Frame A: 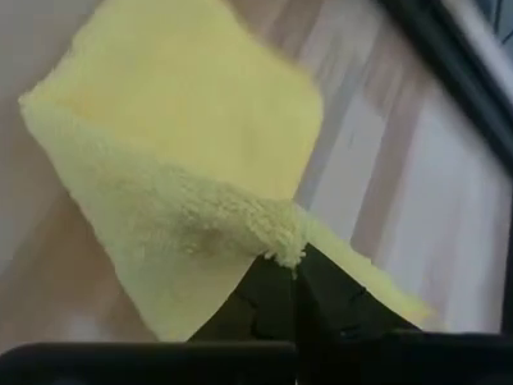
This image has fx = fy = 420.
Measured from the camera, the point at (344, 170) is 306mm away.
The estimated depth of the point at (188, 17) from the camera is 236mm.
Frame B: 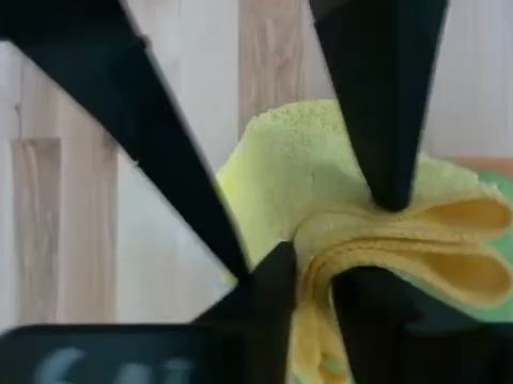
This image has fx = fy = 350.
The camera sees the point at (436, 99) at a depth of 228mm.
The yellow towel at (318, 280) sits 90mm from the camera.
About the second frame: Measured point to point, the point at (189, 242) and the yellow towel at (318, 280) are 166mm apart.
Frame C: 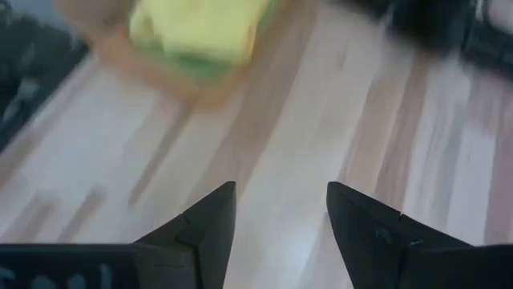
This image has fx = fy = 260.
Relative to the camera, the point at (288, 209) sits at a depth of 272mm.
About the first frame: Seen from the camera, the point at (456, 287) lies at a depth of 375mm.
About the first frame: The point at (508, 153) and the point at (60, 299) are 484mm apart.
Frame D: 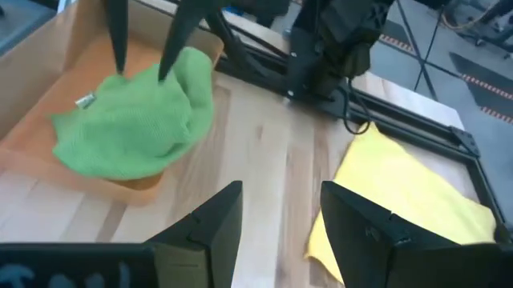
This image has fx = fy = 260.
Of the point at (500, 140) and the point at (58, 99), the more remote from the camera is the point at (500, 140).
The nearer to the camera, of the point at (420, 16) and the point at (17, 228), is the point at (17, 228).
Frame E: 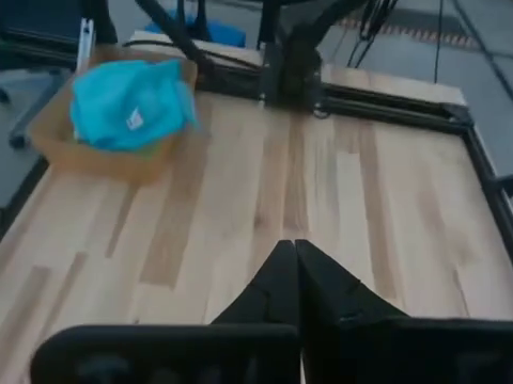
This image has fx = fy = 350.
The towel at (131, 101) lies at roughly 474mm from the camera.
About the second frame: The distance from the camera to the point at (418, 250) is 89mm.
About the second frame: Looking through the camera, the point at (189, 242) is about 243mm away.
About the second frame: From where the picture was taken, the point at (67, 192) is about 257mm away.
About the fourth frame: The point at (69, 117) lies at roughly 301mm from the camera.
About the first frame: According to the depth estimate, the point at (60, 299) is 172mm from the camera.
